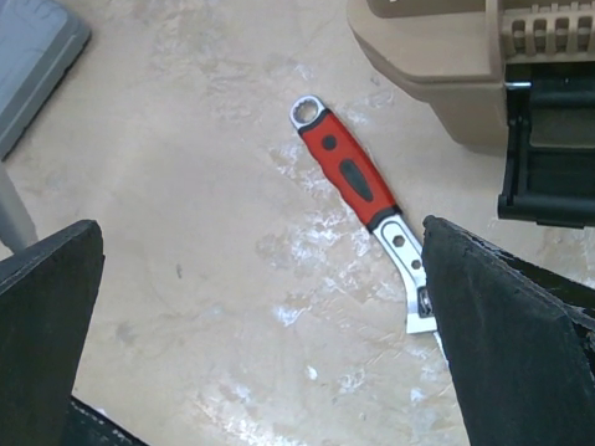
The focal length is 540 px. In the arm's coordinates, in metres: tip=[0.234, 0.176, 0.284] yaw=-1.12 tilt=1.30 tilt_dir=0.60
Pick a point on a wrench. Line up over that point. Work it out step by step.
Wrench: pixel (350, 170)
Where the gripper would land: (442, 359)
Error right in the picture: about -0.045 m
Error up in the picture: about 0.139 m
Picture right, in the arm's axes = (cos(yaw), sin(yaw)) = (cos(-1.12), sin(-1.12)) = (0.436, -0.900)
Picture up, in the arm's axes = (-sin(yaw), cos(yaw)) = (0.900, 0.436)
Move = error right * picture right + error up * picture up = -0.045 * (0.436, -0.900) + 0.139 * (0.900, 0.436) = (0.105, 0.101) m
New position = tip + move = (0.234, 0.176) + (0.105, 0.101) = (0.339, 0.277) m
Distance to move = sqrt(0.105^2 + 0.101^2) = 0.146 m
Lined up before the move (within 0.02 m)? 0.146 >= 0.02, so no
